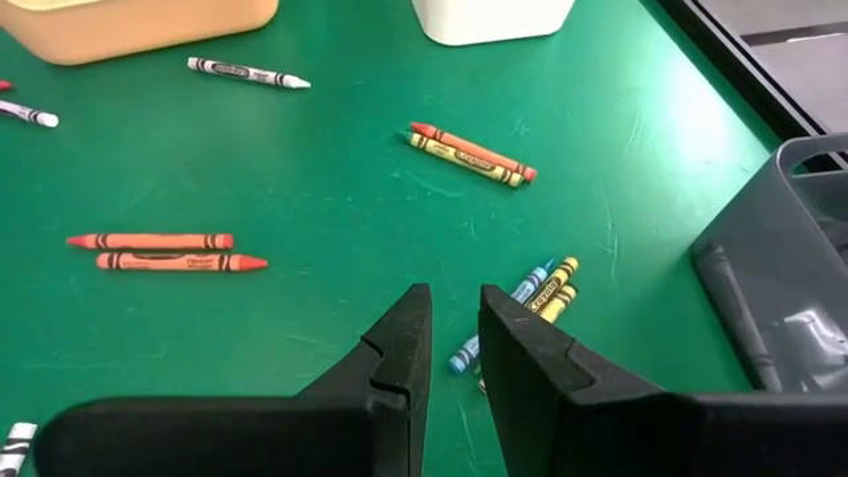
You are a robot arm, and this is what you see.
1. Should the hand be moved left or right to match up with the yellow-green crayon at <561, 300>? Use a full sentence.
Relative to my fingers, the yellow-green crayon at <561, 300> is on my right.
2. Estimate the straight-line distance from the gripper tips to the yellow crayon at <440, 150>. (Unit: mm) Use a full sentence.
The gap between the jaw tips and the yellow crayon at <440, 150> is about 194 mm.
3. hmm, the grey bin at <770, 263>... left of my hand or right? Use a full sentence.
Measured against the claw, the grey bin at <770, 263> lies right.
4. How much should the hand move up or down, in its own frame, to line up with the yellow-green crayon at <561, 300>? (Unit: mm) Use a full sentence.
The gripper's vertical error to the yellow-green crayon at <561, 300>, expressed in its own frame, is 63 mm down.
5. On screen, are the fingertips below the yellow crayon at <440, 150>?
Yes.
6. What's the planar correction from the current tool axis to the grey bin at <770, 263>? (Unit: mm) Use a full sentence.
Aligning the claw with the grey bin at <770, 263> in the gripper frame takes 161 mm right and 31 mm down.
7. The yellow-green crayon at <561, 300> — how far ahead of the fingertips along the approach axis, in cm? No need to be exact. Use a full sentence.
Along the tool axis, the yellow-green crayon at <561, 300> sits beyond the tool tip by 12 cm.
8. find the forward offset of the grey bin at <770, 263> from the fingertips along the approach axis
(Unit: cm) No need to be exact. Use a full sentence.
For the fingertips to be even with the grey bin at <770, 263>, the arm must advance 9 cm.
